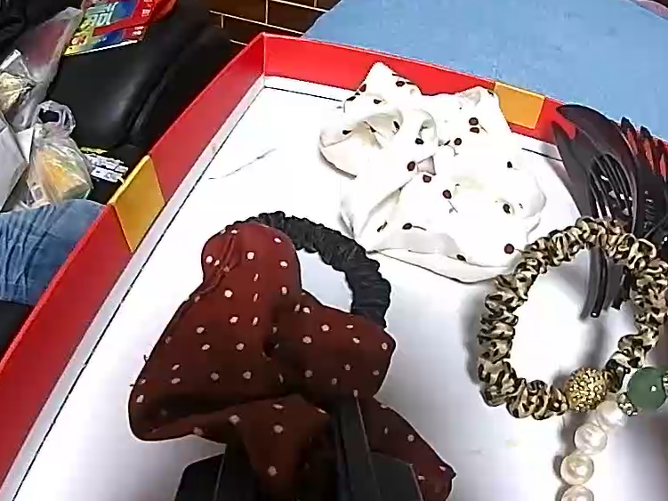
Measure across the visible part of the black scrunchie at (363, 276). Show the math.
True size: about 4.8 cm
Edges: (280, 212), (388, 307)
Apparent size = sqrt((388 - 280)^2 + (307 - 212)^2) = 144 px
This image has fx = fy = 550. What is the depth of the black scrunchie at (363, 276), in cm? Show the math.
Distance = focal length * true size / apparent size = 550 * 4.8 / 144 = 18.3 cm
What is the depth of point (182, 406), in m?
0.104
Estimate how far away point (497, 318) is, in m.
0.146
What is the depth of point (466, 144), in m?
0.190
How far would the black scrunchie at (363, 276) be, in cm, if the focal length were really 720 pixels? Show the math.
Distance = focal length * true size / apparent size = 720 * 4.8 / 144 = 24.0 cm
